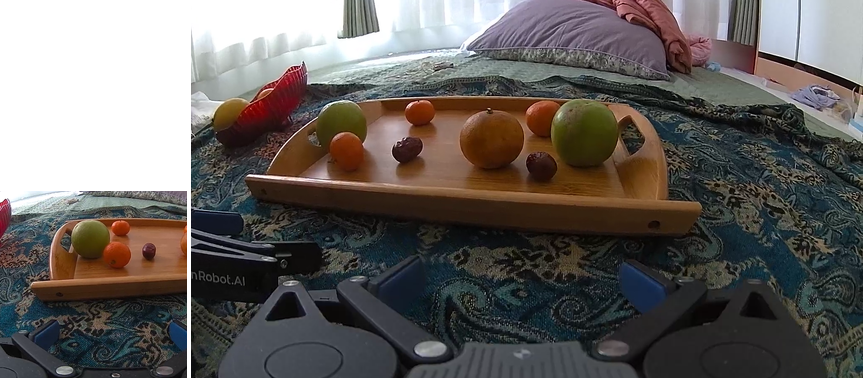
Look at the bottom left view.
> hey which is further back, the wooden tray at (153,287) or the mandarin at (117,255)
The mandarin is farther.
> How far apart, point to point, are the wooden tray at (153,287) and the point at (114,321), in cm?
roughly 5.8 centimetres
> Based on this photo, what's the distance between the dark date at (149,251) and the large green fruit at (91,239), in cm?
Estimated: 8.5 centimetres.
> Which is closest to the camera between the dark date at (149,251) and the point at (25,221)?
The dark date at (149,251), by the look of it.
